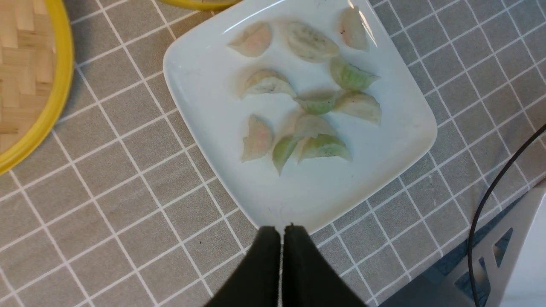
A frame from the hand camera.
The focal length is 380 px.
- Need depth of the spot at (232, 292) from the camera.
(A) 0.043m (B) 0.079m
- B
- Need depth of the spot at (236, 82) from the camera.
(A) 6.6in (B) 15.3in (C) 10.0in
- B
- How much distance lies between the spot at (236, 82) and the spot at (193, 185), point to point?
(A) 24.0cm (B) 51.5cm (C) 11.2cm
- C
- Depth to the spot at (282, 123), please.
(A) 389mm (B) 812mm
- A
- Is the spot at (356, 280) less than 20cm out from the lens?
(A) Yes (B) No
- B
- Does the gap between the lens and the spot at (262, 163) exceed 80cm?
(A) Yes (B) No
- B
